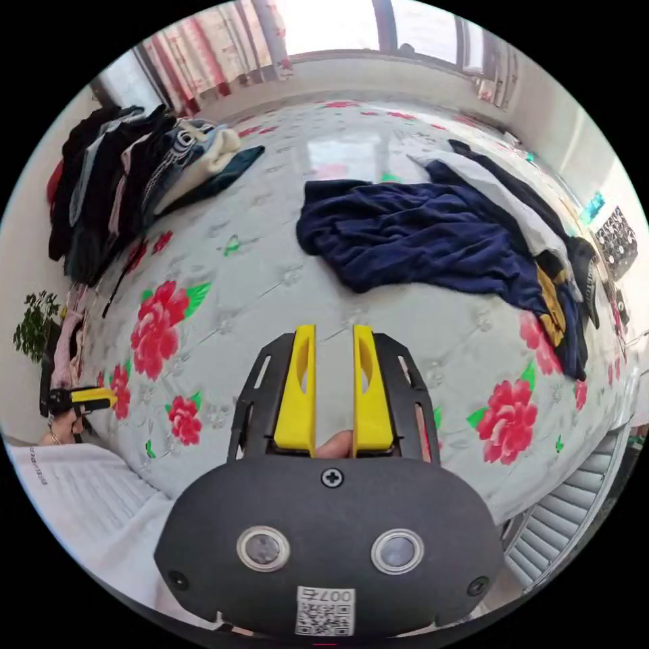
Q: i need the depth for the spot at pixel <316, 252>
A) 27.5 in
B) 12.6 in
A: B
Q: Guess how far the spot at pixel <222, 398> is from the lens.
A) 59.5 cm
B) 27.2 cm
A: B
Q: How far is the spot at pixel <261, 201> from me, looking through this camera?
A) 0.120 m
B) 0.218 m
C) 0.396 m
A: C
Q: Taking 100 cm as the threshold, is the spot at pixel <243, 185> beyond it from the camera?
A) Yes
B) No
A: B
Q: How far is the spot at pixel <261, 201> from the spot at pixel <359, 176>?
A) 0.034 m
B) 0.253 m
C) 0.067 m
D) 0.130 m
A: B
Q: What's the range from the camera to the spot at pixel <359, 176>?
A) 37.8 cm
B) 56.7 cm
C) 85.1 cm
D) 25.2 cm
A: A
